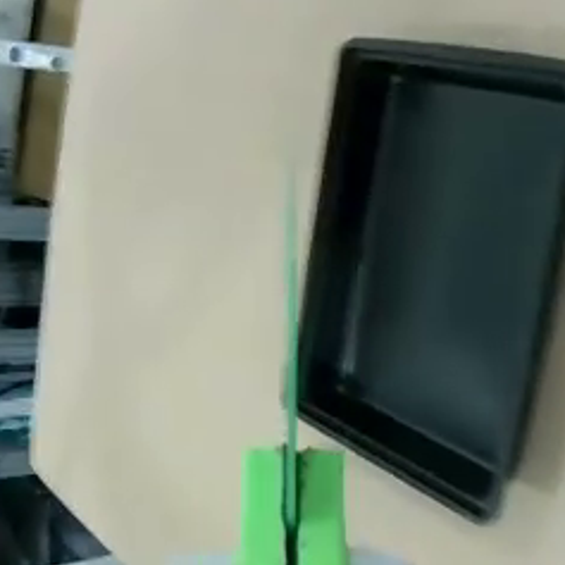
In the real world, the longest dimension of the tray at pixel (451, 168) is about 0.190 m.
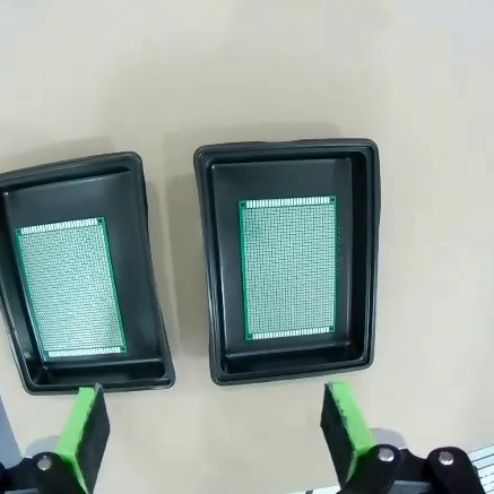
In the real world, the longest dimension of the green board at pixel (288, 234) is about 0.118 m.
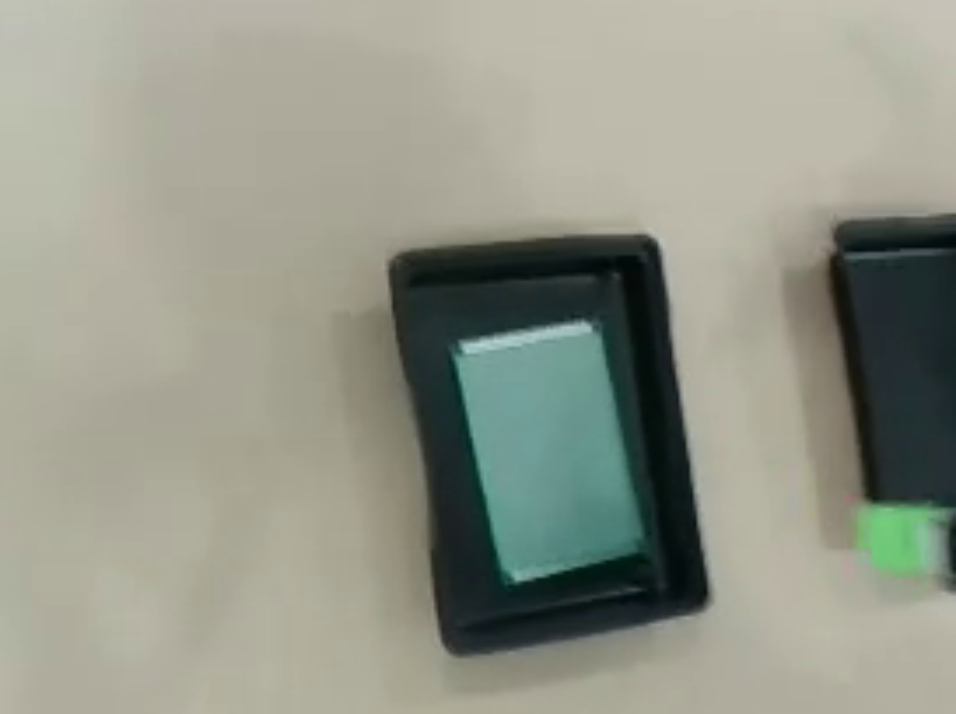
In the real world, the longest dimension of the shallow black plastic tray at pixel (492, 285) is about 0.189 m.
